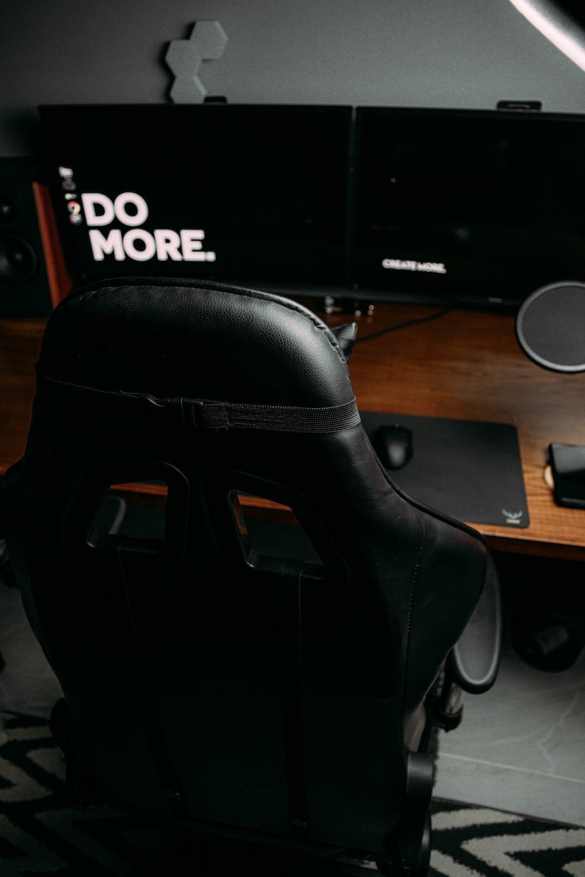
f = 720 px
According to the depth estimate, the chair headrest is 59.2 centimeters from the camera.
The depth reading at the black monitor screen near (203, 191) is 147.9 centimeters.
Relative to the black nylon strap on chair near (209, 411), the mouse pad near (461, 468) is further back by 51.4 centimeters.
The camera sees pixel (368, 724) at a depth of 77.1 centimeters.
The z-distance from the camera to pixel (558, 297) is 123.2 centimeters.
